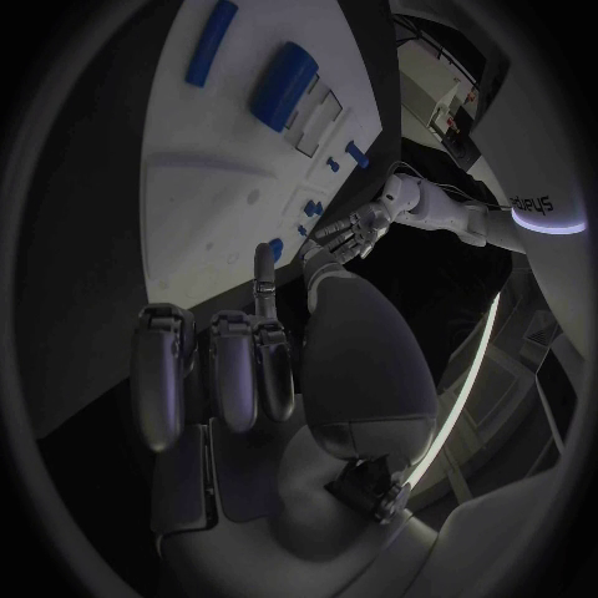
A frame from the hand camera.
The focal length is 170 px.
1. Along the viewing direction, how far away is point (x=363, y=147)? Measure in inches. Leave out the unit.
10.8
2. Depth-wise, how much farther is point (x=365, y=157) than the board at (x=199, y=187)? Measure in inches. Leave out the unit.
4.2
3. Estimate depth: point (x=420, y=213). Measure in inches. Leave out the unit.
13.5
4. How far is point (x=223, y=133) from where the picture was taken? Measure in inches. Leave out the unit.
4.3
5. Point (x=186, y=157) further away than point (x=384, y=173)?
No
